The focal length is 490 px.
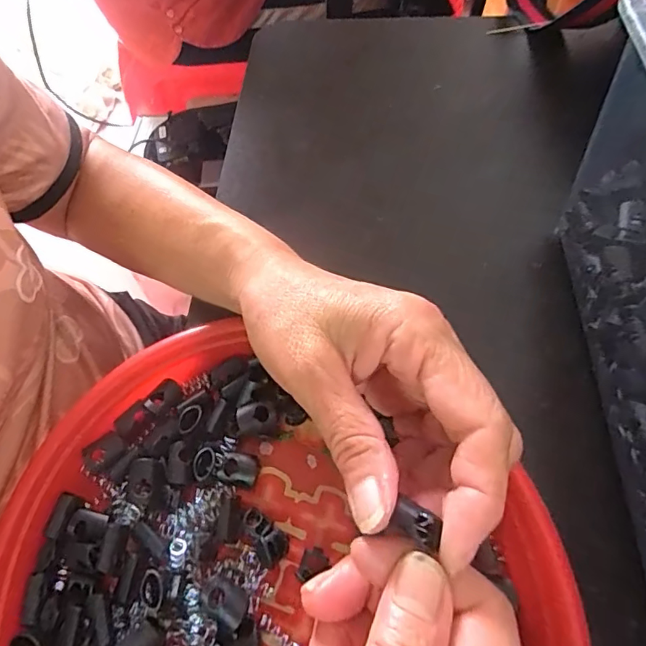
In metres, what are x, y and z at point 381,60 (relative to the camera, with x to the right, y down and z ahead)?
(0.049, -0.225, 0.392)

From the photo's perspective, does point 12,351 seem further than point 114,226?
No

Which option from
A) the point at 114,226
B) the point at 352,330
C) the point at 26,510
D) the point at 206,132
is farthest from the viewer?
the point at 206,132

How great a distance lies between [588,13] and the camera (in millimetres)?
369

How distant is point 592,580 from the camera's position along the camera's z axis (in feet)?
0.817

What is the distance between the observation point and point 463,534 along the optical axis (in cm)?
16.0

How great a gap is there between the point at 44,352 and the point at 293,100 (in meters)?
0.272

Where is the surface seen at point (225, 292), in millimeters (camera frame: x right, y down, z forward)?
(-50, -17, 243)

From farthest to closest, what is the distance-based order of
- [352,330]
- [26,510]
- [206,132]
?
1. [206,132]
2. [26,510]
3. [352,330]

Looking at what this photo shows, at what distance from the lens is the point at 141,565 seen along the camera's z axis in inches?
9.08

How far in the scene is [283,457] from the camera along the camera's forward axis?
0.263 metres

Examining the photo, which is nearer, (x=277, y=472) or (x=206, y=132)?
(x=277, y=472)

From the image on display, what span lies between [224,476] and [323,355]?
0.105 meters

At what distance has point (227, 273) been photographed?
0.235 meters

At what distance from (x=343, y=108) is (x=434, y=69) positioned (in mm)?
82

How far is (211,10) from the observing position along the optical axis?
2.323ft

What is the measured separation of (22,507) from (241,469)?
105 mm

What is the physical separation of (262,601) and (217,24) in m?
0.802

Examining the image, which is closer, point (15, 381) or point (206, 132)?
point (15, 381)

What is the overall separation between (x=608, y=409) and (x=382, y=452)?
150mm

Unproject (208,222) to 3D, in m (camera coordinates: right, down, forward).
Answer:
(-0.063, -0.055, 0.252)

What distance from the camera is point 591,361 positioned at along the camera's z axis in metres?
0.282

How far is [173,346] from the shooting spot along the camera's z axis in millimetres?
264
